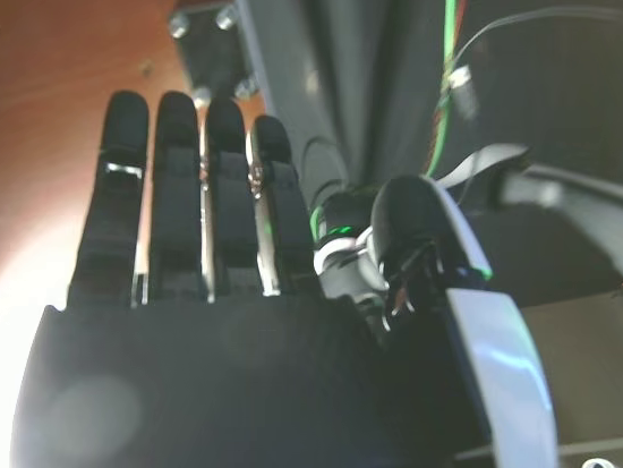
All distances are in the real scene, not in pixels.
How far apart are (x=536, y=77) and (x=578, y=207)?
409 millimetres

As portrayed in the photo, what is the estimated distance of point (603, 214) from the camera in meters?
0.406

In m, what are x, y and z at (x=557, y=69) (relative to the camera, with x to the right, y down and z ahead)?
(0.489, -0.327, 0.719)

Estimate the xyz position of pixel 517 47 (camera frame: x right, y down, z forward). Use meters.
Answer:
(0.388, -0.353, 0.687)

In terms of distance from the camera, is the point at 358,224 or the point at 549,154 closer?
the point at 358,224

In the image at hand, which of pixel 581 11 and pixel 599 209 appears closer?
pixel 599 209

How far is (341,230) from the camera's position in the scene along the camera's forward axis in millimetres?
365

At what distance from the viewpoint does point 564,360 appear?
1701 millimetres

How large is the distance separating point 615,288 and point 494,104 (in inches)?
30.69

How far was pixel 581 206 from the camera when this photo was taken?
43.7 centimetres

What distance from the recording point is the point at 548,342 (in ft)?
5.568

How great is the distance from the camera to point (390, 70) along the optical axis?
70.5cm

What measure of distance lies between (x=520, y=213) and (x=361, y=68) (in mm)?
530

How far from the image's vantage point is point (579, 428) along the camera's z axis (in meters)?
1.571

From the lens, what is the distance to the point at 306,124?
2.421ft

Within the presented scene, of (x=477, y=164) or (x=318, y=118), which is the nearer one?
(x=477, y=164)

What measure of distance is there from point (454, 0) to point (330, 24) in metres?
0.331

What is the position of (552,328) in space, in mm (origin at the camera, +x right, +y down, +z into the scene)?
(1154, 449, 1695)

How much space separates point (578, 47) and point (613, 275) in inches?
27.49

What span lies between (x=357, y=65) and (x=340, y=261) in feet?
1.653

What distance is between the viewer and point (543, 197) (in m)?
0.488
